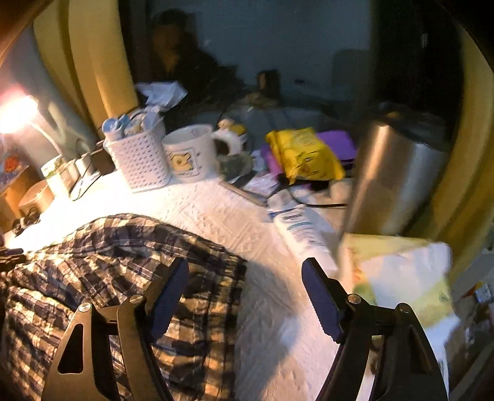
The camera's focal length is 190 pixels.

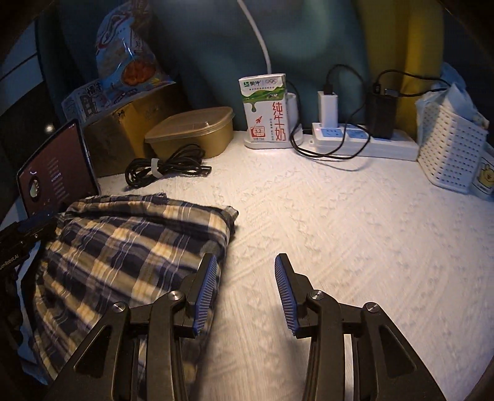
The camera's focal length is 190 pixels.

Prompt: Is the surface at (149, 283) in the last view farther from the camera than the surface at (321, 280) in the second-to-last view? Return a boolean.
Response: True

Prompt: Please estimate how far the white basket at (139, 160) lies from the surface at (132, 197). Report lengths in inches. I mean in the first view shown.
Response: 3.1 inches.

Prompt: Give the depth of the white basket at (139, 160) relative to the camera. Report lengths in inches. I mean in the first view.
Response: 11.7 inches.

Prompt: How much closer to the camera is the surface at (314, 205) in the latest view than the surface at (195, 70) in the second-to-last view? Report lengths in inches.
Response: 4.7 inches.

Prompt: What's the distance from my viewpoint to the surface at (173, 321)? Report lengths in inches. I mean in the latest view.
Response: 2.5 inches.

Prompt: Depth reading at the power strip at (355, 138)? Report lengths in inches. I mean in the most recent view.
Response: 9.3 inches.

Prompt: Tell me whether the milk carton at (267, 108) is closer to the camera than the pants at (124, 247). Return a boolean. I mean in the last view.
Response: False

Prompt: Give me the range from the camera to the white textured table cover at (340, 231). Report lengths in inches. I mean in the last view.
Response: 6.7 inches.

